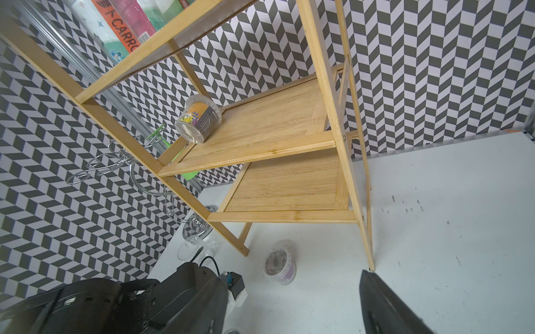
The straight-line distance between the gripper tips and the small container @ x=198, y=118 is 33.1 cm.
